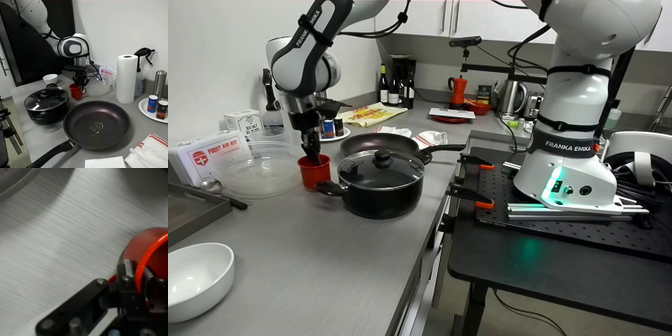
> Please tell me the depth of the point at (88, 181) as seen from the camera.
The point at (88, 181) lies at roughly 216 mm from the camera.
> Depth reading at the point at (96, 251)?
The point at (96, 251) appears at a camera distance of 233 mm.
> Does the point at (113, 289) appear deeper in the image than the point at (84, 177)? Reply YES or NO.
NO
